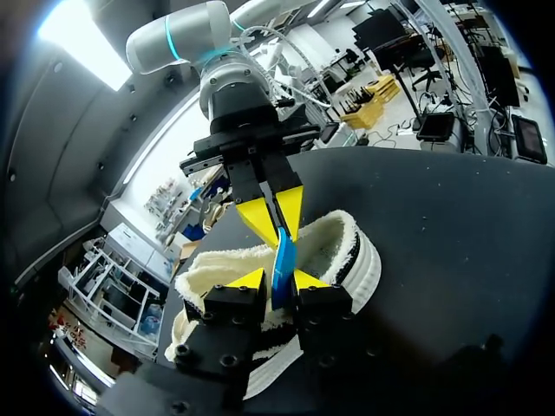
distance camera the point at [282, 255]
About 99 millimeters.
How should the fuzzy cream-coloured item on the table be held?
Gently, without tearing its soft lining.
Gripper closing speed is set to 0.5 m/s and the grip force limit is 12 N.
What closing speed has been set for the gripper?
The gripper's closing speed is set to 0.5 m/s.
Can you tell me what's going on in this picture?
A robot arm and a black gripper with yellow-tipped fingers are working with a blue piece and a fuzzy cream item on a dark table in a cluttered lab.
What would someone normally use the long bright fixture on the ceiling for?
It is used to light up the room.
